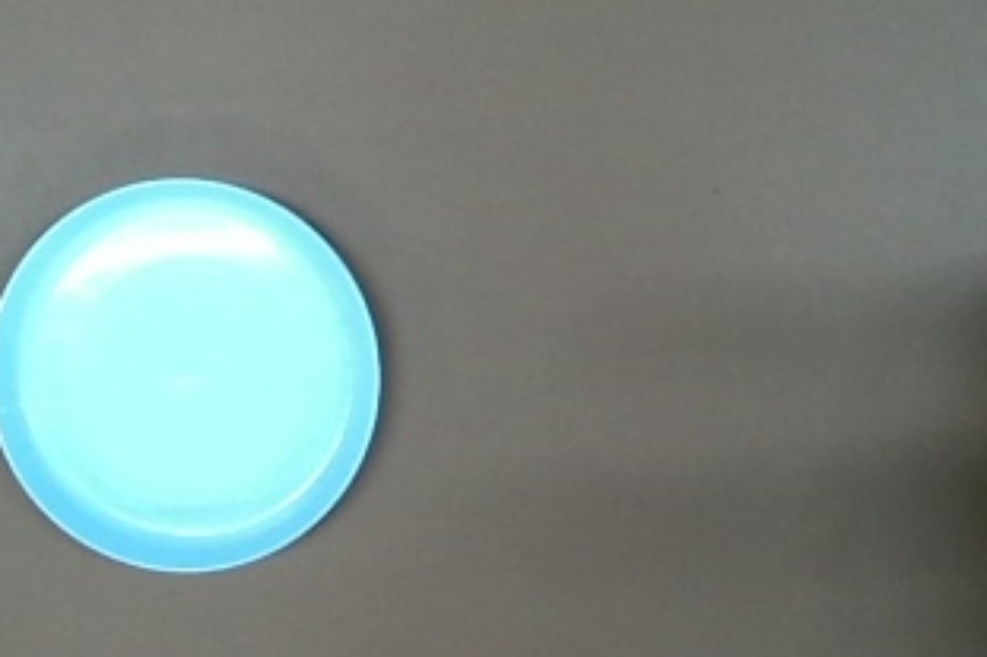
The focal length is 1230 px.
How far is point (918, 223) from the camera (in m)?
0.577
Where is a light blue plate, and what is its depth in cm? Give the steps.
Location: (182, 344)
Opposite edges: (184, 179), (184, 569)
Apparent span = 569 − 179 = 390 px
True span ≈ 18.5 cm
Depth = focal length × true span / apparent span = 1230 × 18.5 / 390 = 58.3 cm
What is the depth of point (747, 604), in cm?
59.4
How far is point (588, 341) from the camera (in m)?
0.587
